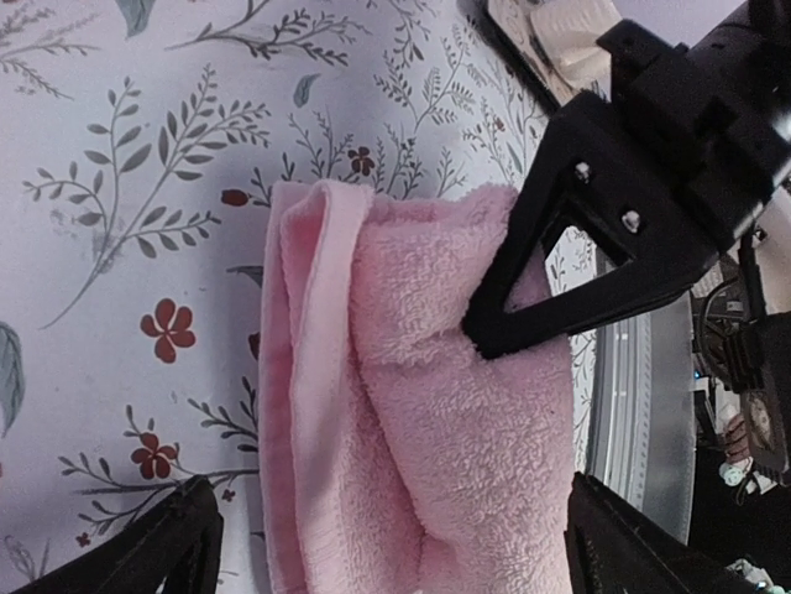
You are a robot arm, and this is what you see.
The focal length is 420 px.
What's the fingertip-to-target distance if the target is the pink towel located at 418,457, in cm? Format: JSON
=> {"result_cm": 2.1}
